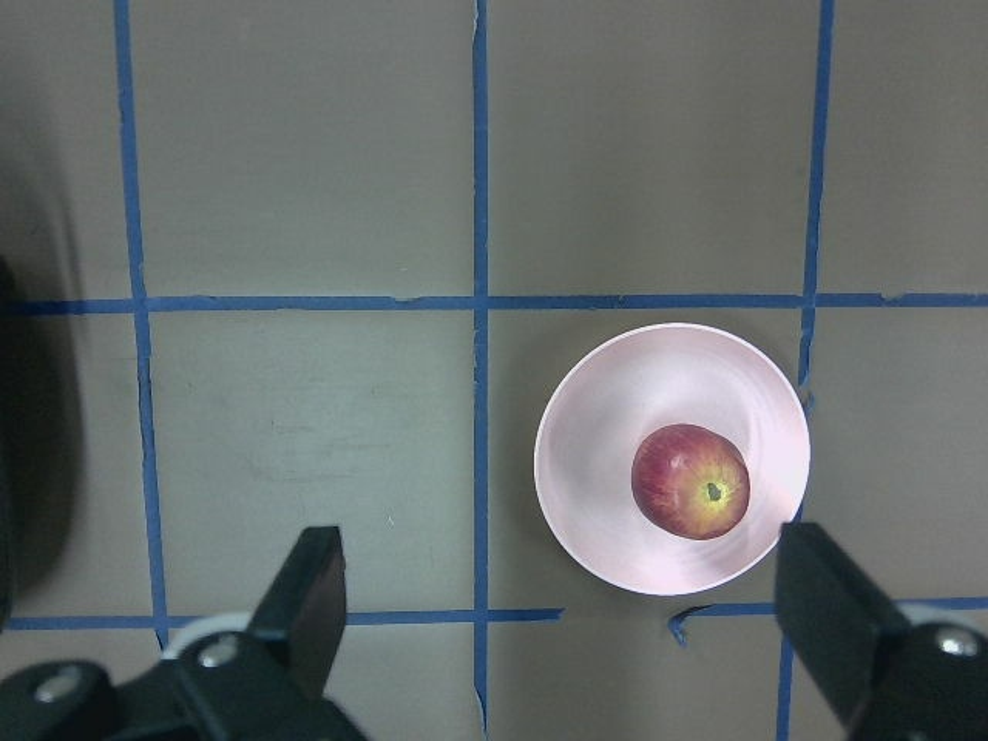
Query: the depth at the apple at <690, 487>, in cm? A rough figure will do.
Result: 46 centimetres.
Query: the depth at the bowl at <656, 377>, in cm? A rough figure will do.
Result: 52 centimetres.
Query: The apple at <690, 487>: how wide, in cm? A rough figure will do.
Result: Looks like 8 centimetres.
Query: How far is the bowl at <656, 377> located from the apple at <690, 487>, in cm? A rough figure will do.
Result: About 9 centimetres, straight-line.
